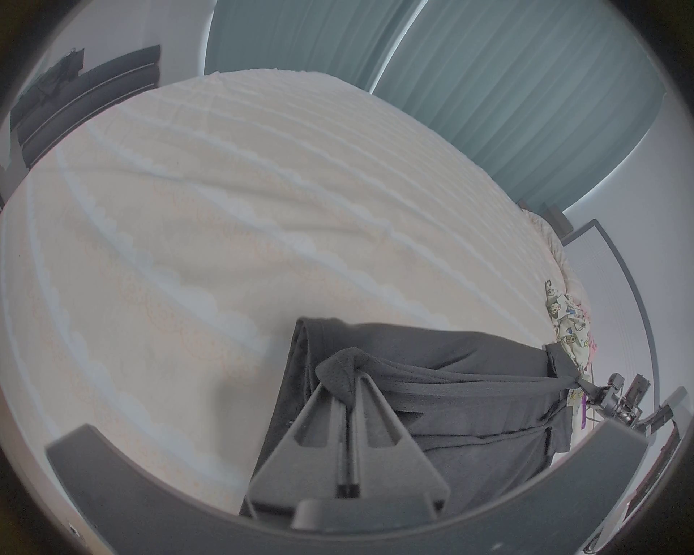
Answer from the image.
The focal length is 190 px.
[INFO] the spot at pixel 224,267 z distance from camera: 0.111 m
[INFO] farther object (the spot at pixel 195,350 | the spot at pixel 260,298): the spot at pixel 260,298
[INFO] the spot at pixel 362,261 distance from viewpoint: 0.163 m
[INFO] the spot at pixel 363,173 z-depth: 0.239 m
[INFO] farther from lens, the spot at pixel 339,293 or the spot at pixel 258,345: the spot at pixel 339,293
[INFO] direct distance the spot at pixel 363,173–the spot at pixel 195,350: 0.264 m
[INFO] dist the spot at pixel 339,293 to the spot at pixel 258,345: 0.066 m
[INFO] the spot at pixel 260,298 / the spot at pixel 224,267 distance: 0.033 m
